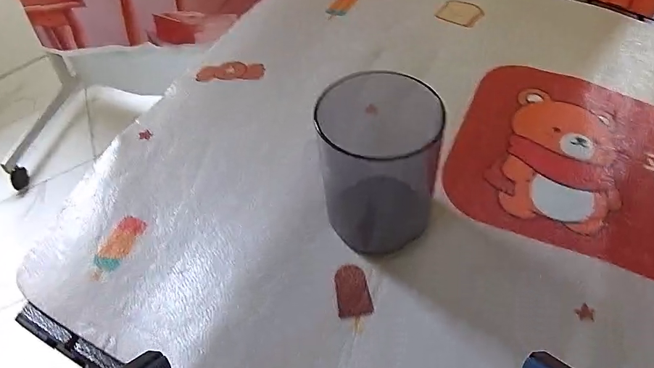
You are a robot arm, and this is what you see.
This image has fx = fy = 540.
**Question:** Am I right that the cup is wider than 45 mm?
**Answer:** Yes.

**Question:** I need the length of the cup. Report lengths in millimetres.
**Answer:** 110 mm or so.

